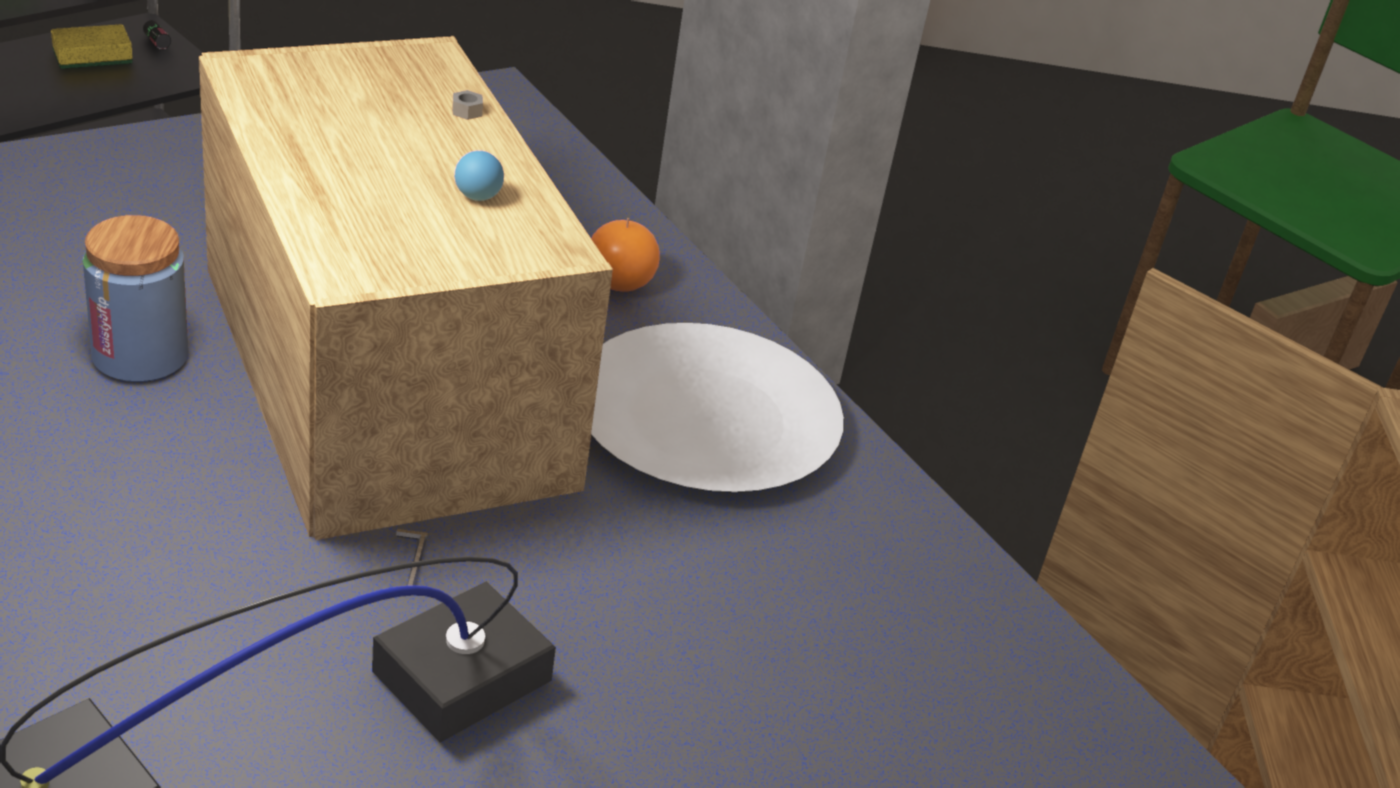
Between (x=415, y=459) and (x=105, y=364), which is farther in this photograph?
(x=105, y=364)

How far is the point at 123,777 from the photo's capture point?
1.022 meters

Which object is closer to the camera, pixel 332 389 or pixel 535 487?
pixel 332 389

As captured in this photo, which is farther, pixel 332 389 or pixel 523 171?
pixel 523 171

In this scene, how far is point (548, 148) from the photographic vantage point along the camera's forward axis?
1.910 metres

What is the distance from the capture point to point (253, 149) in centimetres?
138.7

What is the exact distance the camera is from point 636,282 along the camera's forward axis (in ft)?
5.501

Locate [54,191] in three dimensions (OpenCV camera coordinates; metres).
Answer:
(-0.644, -0.202, 1.704)

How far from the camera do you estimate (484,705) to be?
48.38 inches

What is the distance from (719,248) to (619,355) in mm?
1495

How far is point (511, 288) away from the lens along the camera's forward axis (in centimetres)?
129.0

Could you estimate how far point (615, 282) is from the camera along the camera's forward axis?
1.673 metres

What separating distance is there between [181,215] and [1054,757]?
3.265 feet

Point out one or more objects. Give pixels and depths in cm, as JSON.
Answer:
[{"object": "jar", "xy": [135, 298], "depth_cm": 142.8}, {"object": "nut", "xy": [467, 105], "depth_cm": 146.7}]

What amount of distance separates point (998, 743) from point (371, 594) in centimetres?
50.1

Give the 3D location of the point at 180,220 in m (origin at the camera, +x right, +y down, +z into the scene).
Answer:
(-0.515, -0.172, 1.695)

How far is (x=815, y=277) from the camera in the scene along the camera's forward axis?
289.1 centimetres

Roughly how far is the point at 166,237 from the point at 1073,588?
4.655 ft
